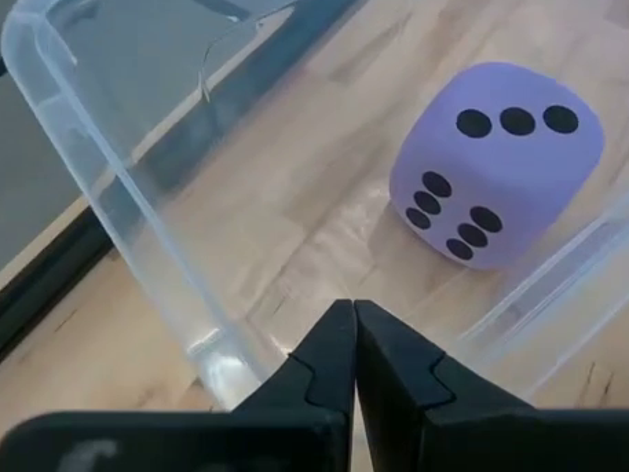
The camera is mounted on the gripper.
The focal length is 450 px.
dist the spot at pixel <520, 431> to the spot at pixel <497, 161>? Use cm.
17cm
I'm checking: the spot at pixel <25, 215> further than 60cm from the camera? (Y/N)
Y
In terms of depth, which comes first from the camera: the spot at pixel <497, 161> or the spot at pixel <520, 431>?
The spot at pixel <520, 431>
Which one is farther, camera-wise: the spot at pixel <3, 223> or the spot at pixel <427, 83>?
The spot at pixel <3, 223>
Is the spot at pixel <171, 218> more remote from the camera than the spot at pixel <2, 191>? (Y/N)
N
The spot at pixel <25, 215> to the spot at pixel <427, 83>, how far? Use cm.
129cm
